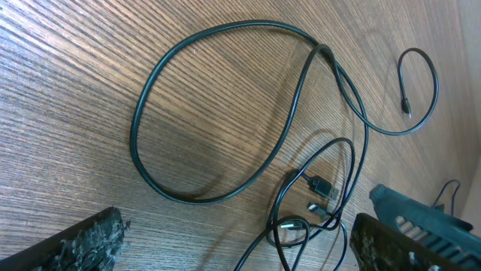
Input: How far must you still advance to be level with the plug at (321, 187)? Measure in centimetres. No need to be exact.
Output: 12cm
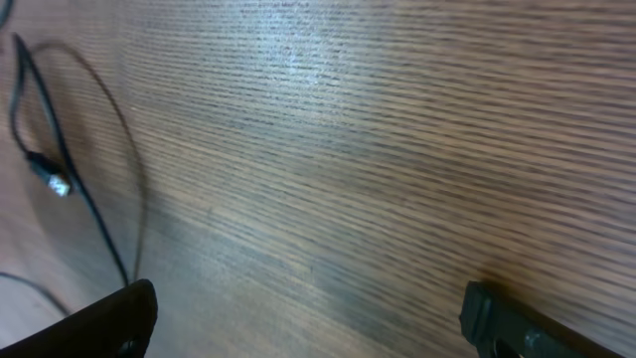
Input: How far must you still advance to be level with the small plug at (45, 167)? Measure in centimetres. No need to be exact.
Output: 12cm
